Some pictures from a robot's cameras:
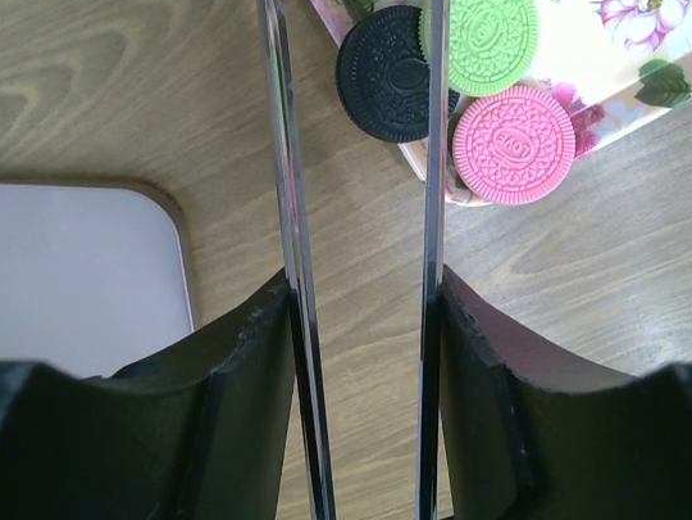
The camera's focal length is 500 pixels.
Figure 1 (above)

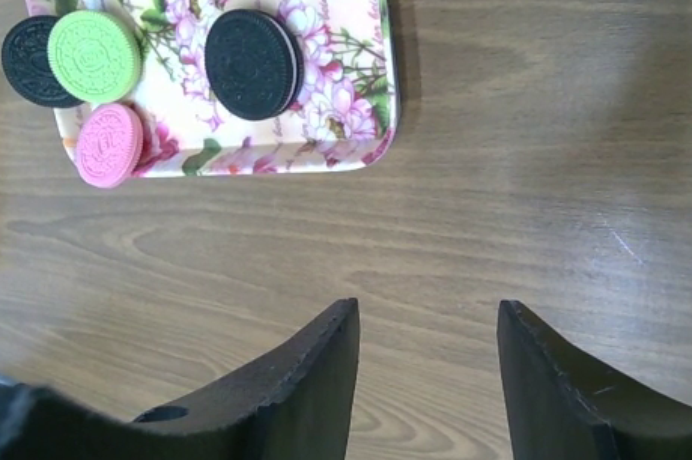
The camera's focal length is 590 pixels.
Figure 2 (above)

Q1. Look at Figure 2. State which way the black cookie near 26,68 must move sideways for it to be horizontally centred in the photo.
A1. right

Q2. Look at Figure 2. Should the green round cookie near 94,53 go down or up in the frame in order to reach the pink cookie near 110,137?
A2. down

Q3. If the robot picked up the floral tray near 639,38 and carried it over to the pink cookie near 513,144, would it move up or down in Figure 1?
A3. down

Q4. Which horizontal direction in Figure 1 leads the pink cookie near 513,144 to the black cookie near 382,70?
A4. left

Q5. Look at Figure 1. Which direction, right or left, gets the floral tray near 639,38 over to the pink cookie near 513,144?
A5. left

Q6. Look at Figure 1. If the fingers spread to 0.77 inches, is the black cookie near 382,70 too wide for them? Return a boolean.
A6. true

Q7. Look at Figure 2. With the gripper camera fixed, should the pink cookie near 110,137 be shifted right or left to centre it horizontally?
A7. right

